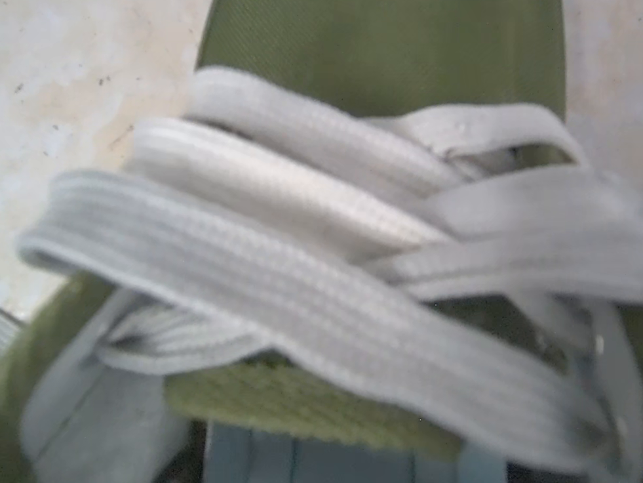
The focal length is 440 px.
Tell me the distance from the viewpoint to the point at (x=14, y=220). -> 151 mm.
is the point at (x=369, y=125) further away than 44 mm from cam -> Yep.
Tell me the distance between the camera and the point at (x=10, y=274). -> 151 mm.
Estimate the camera's range to the point at (x=623, y=83). -> 137 mm.
